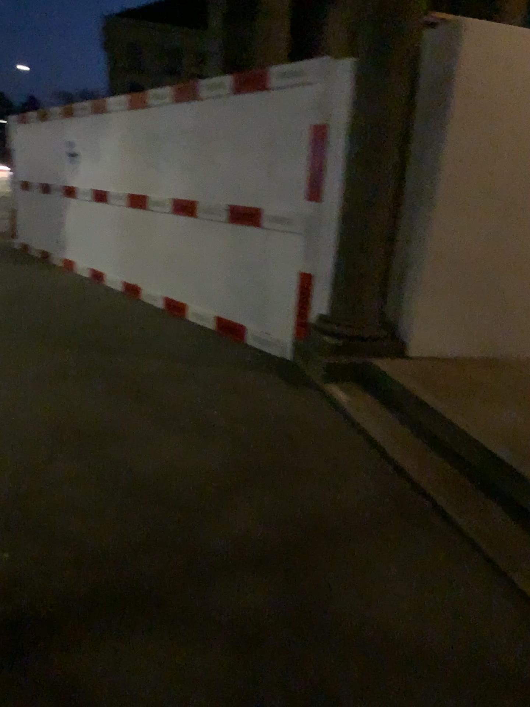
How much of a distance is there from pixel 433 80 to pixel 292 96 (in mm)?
984

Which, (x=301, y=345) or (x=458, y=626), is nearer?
(x=458, y=626)

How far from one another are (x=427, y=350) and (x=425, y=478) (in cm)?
147

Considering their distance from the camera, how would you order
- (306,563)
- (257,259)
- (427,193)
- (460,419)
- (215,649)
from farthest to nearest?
(257,259), (427,193), (460,419), (306,563), (215,649)

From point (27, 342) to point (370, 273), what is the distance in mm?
2684

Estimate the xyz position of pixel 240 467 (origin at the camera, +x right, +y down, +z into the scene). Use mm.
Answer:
(-116, 589, 2861)

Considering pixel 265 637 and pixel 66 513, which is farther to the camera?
pixel 66 513

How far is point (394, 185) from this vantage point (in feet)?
12.5

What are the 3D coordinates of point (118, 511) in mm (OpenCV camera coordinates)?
(-593, 674, 2398)

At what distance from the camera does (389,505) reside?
2576mm

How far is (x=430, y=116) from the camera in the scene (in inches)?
149

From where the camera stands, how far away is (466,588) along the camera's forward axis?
2064mm

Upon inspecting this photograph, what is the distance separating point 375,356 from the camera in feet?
13.2

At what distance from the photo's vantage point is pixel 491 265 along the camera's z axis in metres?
4.02

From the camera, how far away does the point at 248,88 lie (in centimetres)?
459

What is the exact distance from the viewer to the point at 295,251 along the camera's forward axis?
446 centimetres

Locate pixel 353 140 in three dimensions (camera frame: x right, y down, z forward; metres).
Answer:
(0.58, -1.32, 3.79)

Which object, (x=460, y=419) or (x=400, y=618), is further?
(x=460, y=419)

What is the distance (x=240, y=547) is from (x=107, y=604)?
0.54 metres

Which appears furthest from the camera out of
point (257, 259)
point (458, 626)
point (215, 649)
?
point (257, 259)

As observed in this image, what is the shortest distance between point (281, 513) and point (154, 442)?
897 millimetres

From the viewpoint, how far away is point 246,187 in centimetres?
475

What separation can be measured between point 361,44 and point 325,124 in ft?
1.76
